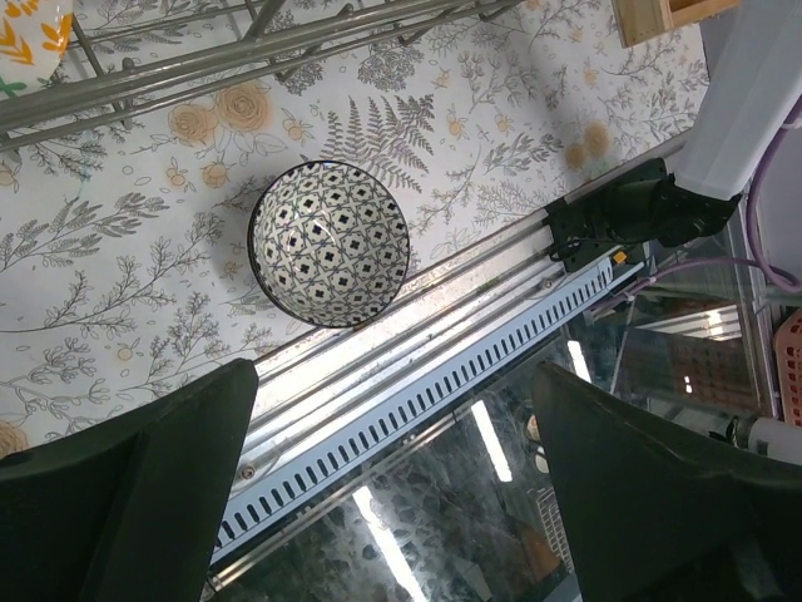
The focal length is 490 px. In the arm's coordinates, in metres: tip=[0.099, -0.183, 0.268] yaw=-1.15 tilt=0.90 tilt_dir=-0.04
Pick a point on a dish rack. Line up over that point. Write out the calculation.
Dish rack: at (70, 107)
Going straight down, the gripper lands at: (234, 302)
Gap right in the image ~ -0.088 m
Gap up in the image ~ 0.093 m
Image right, in the arm's axes = (cos(yaw), sin(yaw)) = (cos(-1.15), sin(-1.15)) = (0.408, -0.913)
Image up, in the arm's axes = (-sin(yaw), cos(yaw)) = (0.913, 0.408)
Move = gap right * image right + gap up * image up = -0.088 * (0.408, -0.913) + 0.093 * (0.913, 0.408) = (0.049, 0.118) m
Goal = tip + move = (0.099, -0.183) + (0.049, 0.118) = (0.148, -0.065) m
Distance to move = sqrt(0.049**2 + 0.118**2) = 0.128 m
Lined up before moving (within 0.02 m)? 0.128 >= 0.02, so no
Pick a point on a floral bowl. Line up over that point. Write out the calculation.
Floral bowl: at (327, 232)
Going straight down, the gripper lands at: (234, 302)
Gap right in the image ~ 0.049 m
Gap up in the image ~ 0.051 m
Image right, in the arm's axes = (cos(yaw), sin(yaw)) = (cos(-1.15), sin(-1.15)) = (0.408, -0.913)
Image up, in the arm's axes = (-sin(yaw), cos(yaw)) = (0.913, 0.408)
Move = gap right * image right + gap up * image up = 0.049 * (0.408, -0.913) + 0.051 * (0.913, 0.408) = (0.067, -0.024) m
Goal = tip + move = (0.099, -0.183) + (0.067, -0.024) = (0.166, -0.207) m
Distance to move = sqrt(0.067**2 + (-0.024)**2) = 0.071 m
Lined up before moving (within 0.02 m)? 0.071 >= 0.02, so no
